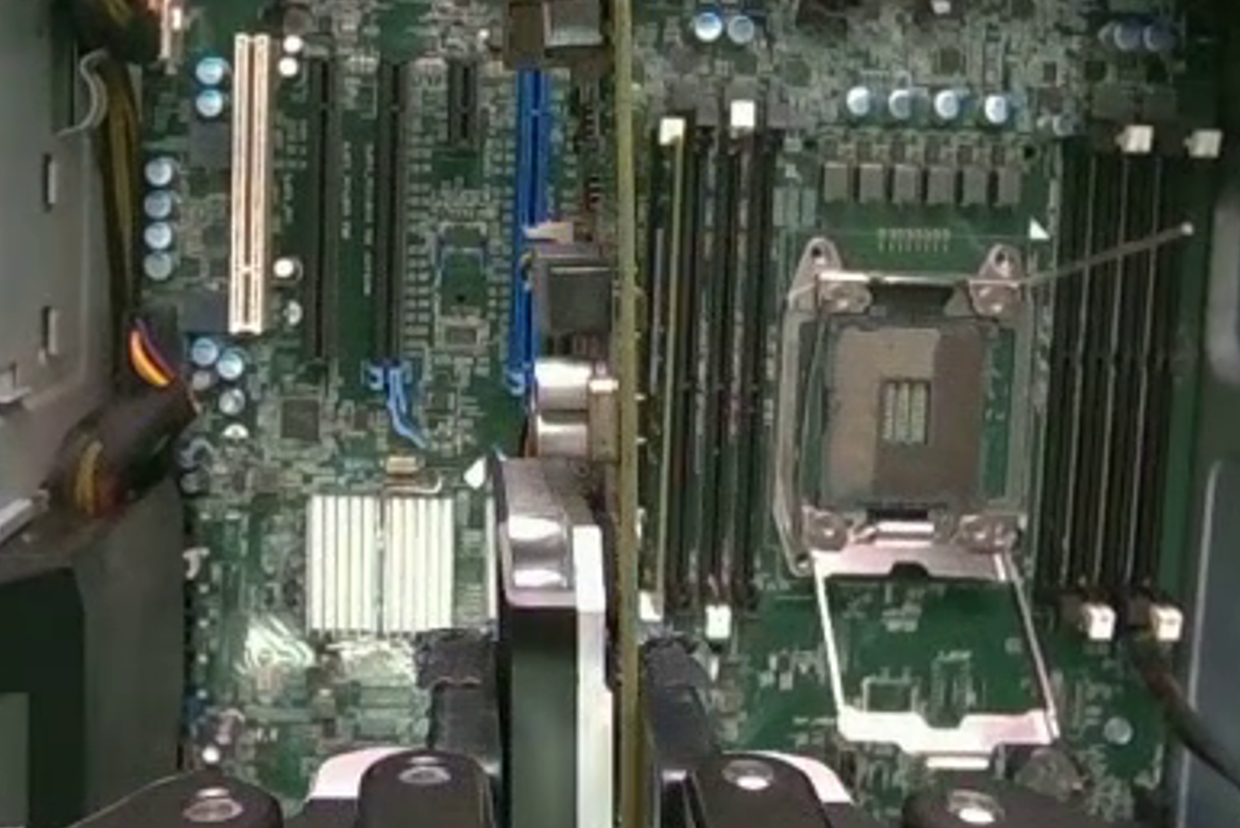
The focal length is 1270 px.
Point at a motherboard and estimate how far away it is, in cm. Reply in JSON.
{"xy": [893, 101], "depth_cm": 37.2}
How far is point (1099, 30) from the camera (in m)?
0.378
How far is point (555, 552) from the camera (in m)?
0.140
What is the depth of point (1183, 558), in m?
0.389
